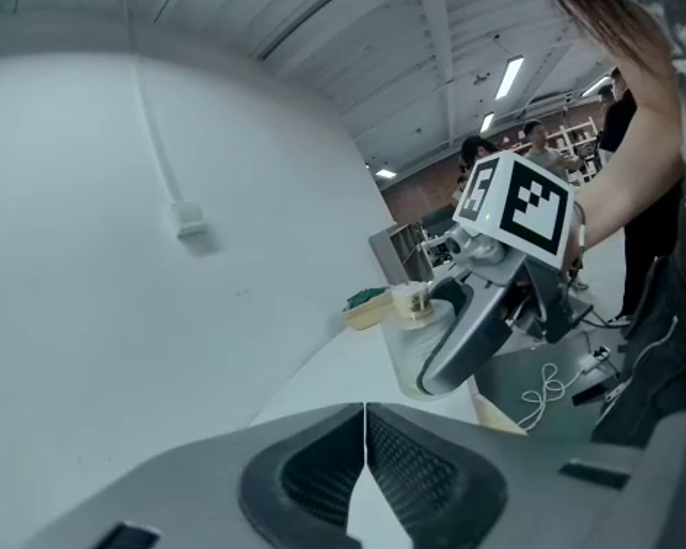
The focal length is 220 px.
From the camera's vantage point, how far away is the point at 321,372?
2.062 feet

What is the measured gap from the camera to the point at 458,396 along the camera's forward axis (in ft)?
0.95

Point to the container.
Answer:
[407,348]

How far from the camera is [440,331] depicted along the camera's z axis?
6.35 inches

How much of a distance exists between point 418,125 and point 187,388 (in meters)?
4.75

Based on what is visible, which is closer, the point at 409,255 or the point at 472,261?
the point at 472,261

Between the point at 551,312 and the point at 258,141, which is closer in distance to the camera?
the point at 551,312

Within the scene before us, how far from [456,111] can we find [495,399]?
180.29 inches

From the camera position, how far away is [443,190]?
4761 mm

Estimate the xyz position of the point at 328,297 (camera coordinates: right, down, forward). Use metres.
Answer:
(-0.067, 0.106, 0.994)

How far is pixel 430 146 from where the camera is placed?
4.64 m

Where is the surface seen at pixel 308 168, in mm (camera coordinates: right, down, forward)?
(-211, -632, 1247)

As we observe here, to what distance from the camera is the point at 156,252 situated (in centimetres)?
49.3

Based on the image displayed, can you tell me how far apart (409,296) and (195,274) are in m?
0.61

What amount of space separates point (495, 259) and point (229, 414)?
0.66 metres

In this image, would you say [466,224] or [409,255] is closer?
[466,224]

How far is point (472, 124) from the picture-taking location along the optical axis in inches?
154.56

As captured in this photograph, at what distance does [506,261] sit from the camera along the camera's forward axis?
0.14 m
